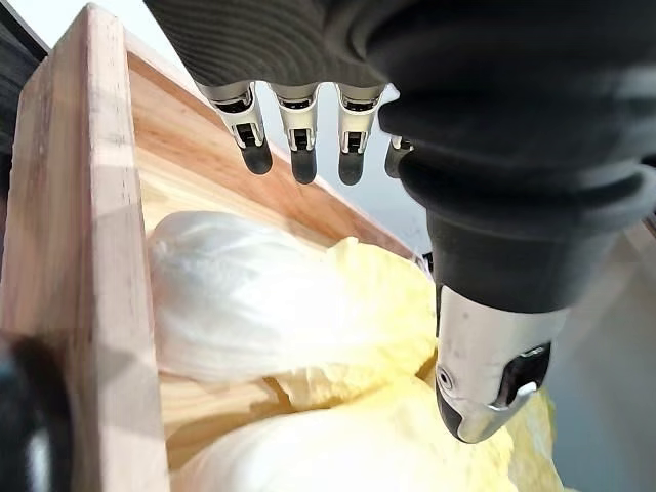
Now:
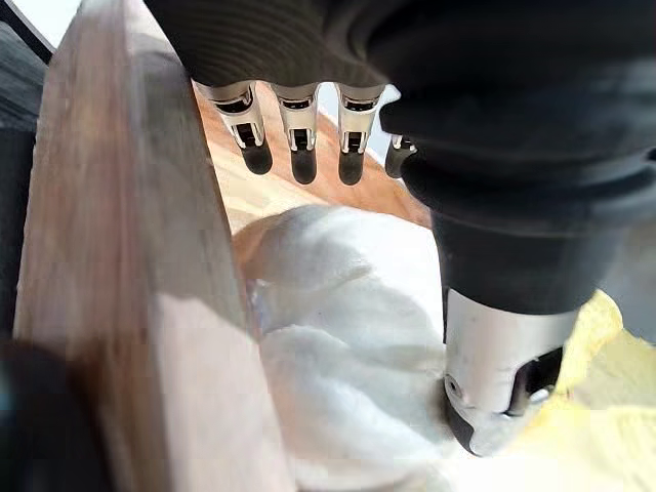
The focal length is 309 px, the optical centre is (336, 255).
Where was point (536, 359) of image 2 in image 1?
on the gripper
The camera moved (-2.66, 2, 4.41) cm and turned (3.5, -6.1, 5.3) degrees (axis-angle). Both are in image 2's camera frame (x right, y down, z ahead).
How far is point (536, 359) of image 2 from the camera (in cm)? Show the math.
In image 1: it moves with the camera, so can't triangulate
Estimated depth ≈ 7.4 cm
